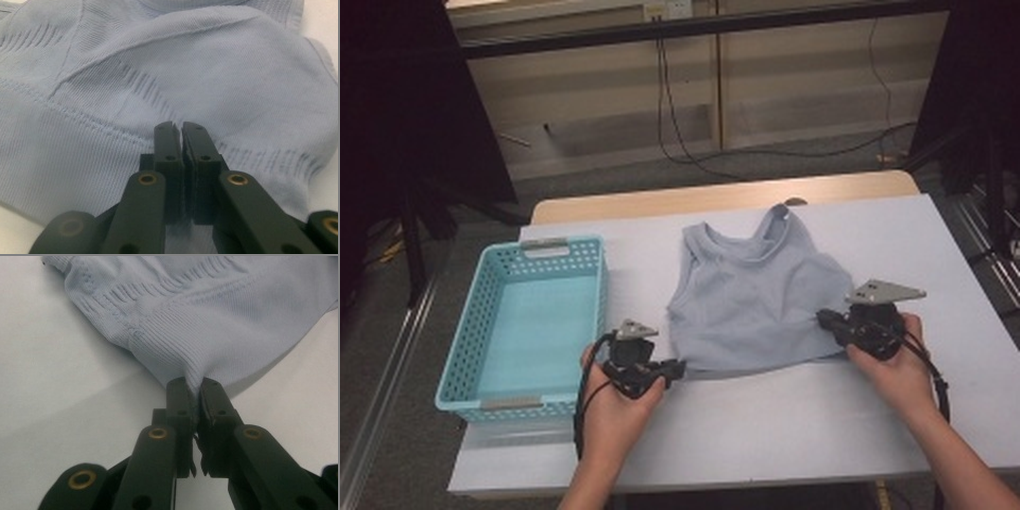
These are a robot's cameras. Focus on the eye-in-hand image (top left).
The additional distance from the camera to the cloth at [144, 66], beyond the spot at pixel [248, 113], is 1 in.
The additional distance from the camera to the spot at pixel [62, 38], beyond the spot at pixel [92, 205], is 3 in.
The additional distance from the camera to the spot at pixel [313, 44], beyond the spot at pixel [213, 155], is 3 in.
The range from the camera to the spot at pixel [142, 184] is 3 in.
The spot at pixel [262, 158] appears at a camera distance of 4 in.
The distance from the cloth at [144, 66] to the spot at pixel [213, 155] is 3 in.
